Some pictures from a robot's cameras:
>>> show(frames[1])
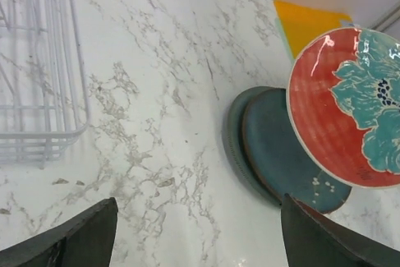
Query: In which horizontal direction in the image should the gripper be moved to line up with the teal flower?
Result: right
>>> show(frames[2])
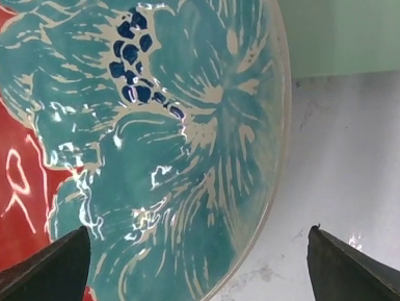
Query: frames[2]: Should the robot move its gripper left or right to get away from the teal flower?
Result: right
